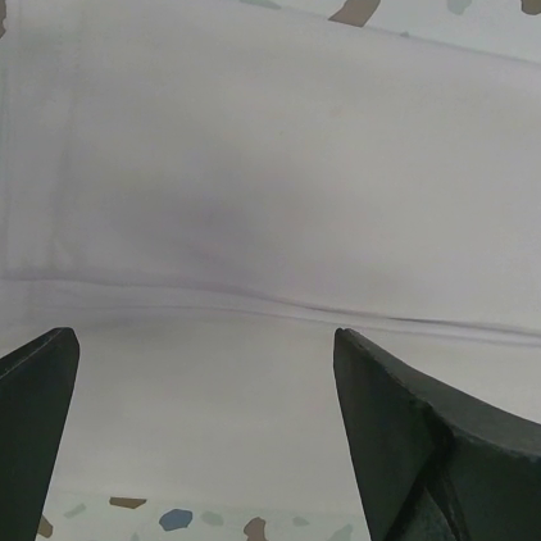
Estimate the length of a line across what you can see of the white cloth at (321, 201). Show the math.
Real size ≈ 21.8 cm
Opposite edges: (297, 508), (335, 23)
Apparent size = √((335 − 297)² + (508 − 23)²) = 486 px
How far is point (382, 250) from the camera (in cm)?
21.6
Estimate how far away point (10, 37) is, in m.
0.180
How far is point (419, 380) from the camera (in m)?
0.100
